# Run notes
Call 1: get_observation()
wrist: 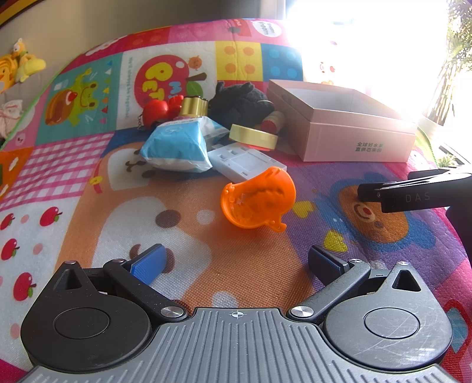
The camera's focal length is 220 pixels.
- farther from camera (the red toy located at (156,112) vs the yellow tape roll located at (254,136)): The red toy.
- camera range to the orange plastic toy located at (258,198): 163 millimeters.
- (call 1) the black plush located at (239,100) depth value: 270 millimeters.
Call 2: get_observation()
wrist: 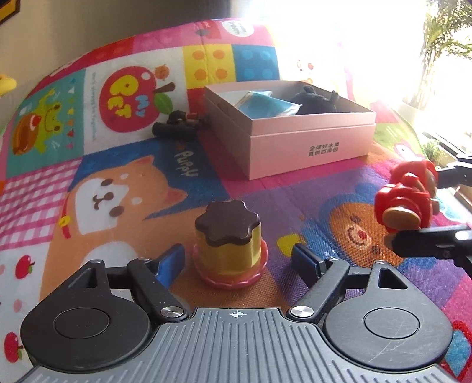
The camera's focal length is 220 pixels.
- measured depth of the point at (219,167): 259 millimeters.
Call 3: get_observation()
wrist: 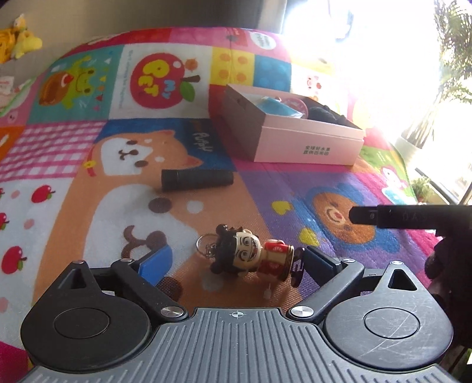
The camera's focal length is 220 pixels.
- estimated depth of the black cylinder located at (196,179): 220 millimeters.
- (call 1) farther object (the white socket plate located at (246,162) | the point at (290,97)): The point at (290,97).
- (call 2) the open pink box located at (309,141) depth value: 232 millimeters.
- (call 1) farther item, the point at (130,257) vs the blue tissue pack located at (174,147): The blue tissue pack located at (174,147).
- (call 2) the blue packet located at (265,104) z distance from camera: 241 millimeters.
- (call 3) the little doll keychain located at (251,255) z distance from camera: 131 millimeters.
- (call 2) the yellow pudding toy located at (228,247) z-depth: 123 millimeters.
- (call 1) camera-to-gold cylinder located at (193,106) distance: 286 millimeters.
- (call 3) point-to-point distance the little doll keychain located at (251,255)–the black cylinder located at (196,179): 114 millimeters.
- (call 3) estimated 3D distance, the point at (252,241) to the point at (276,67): 476 millimeters.
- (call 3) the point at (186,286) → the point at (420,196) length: 1897 millimeters.
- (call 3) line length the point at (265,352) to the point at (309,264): 92 millimeters.
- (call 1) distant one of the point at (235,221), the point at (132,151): The point at (132,151).
